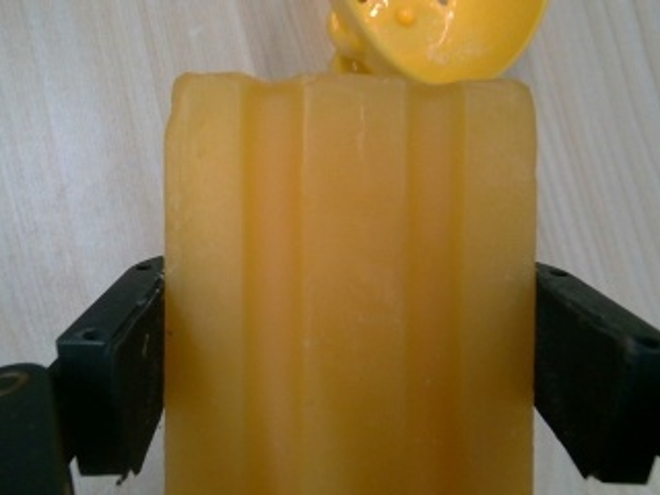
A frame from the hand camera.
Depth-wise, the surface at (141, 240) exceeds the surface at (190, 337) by 0.086 metres.
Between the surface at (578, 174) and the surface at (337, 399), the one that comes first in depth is the surface at (337, 399).
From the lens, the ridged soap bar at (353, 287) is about 0.077 metres away.
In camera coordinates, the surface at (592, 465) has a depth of 0.072 metres.
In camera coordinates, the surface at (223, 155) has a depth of 0.076 metres.
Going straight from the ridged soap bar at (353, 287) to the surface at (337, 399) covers 0.019 metres.
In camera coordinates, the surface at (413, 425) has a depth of 0.080 metres.
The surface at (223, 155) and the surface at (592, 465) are 0.077 metres apart.
